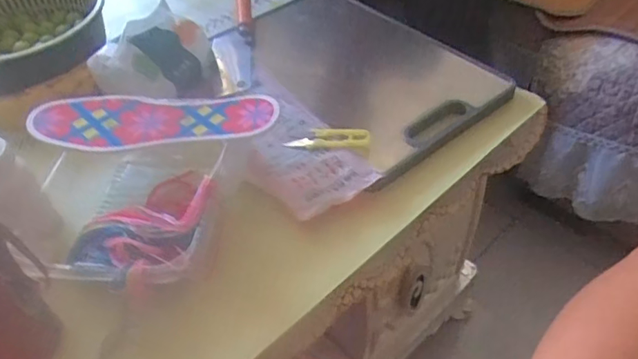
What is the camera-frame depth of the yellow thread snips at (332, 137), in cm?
55.8
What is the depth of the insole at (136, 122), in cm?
53.1
